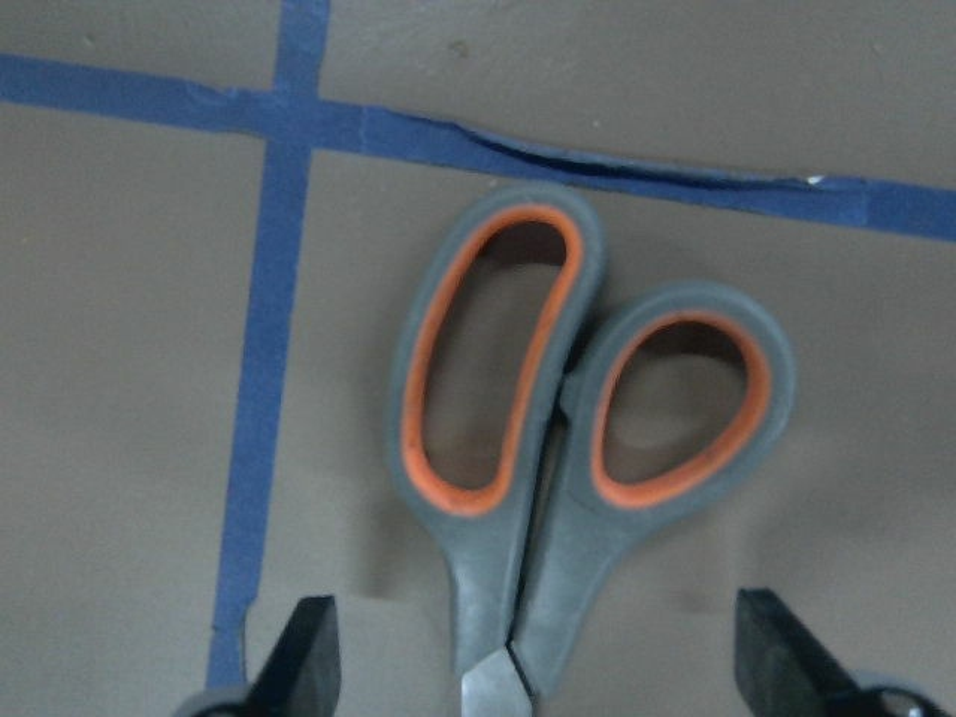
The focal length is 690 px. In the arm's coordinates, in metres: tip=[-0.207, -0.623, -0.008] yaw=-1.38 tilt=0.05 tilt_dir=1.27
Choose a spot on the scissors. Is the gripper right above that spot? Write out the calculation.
Scissors: at (578, 501)
Spot straight below the gripper: (532, 610)
Gap right in the picture: about 0.009 m
Gap up in the picture: about 0.031 m
Picture right, in the arm's axes = (cos(yaw), sin(yaw)) = (cos(-1.38), sin(-1.38)) = (0.190, -0.982)
Picture up, in the arm's axes = (-sin(yaw), cos(yaw)) = (0.982, 0.190)
Move = gap right * picture right + gap up * picture up = 0.009 * (0.190, -0.982) + 0.031 * (0.982, 0.190) = (0.032, -0.003) m
Goal = tip + move = (-0.207, -0.623) + (0.032, -0.003) = (-0.175, -0.626) m
Length of the move = sqrt(0.032^2 + (-0.003)^2) = 0.032 m
Lined up (within 0.02 m)? 0.032 >= 0.02, so no
